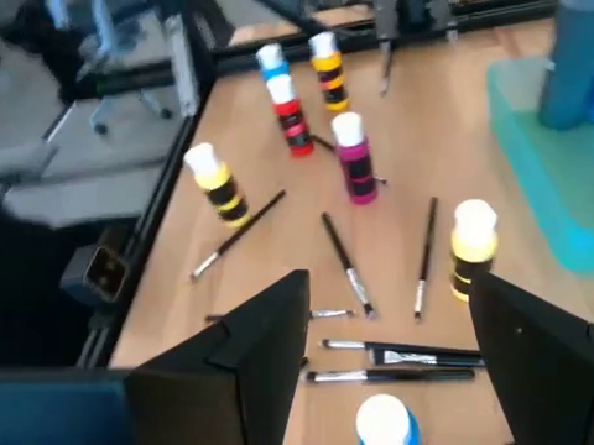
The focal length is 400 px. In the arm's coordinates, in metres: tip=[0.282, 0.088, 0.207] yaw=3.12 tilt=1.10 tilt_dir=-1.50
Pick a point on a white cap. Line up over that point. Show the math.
White cap: at (381, 415)
Going straight down, the gripper lands: below the picture
Offset right in the picture ≈ -0.022 m
Offset up in the picture ≈ 0.003 m
Picture right, in the arm's axes = (cos(yaw), sin(yaw)) = (cos(3.12), sin(3.12)) = (-1.000, 0.022)
Picture up, in the arm's axes = (-sin(yaw), cos(yaw)) = (-0.022, -1.000)
Move = offset right × picture right + offset up × picture up = -0.022 × (-1.000, 0.022) + 0.003 × (-0.022, -1.000) = (0.022, -0.003) m
Goal = tip + move = (0.282, 0.088) + (0.022, -0.003) = (0.304, 0.085) m
Length of the move = √(0.022² + (-0.003)²) = 0.022 m
Lined up before the move (within 0.02 m)? 0.022 ≥ 0.02, so no
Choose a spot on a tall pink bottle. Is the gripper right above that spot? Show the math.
Tall pink bottle: at (347, 124)
Going straight down, the gripper lands: below the picture
Offset right in the picture ≈ -0.044 m
Offset up in the picture ≈ 0.256 m
Picture right, in the arm's axes = (cos(yaw), sin(yaw)) = (cos(3.12), sin(3.12)) = (-1.000, 0.022)
Picture up, in the arm's axes = (-sin(yaw), cos(yaw)) = (-0.022, -1.000)
Move = offset right × picture right + offset up × picture up = -0.044 × (-1.000, 0.022) + 0.256 × (-0.022, -1.000) = (0.038, -0.257) m
Goal = tip + move = (0.282, 0.088) + (0.038, -0.257) = (0.320, -0.169) m
Length of the move = √(0.038² + (-0.257)²) = 0.260 m
Lined up (within 0.02 m)? 0.260 ≥ 0.02, so no
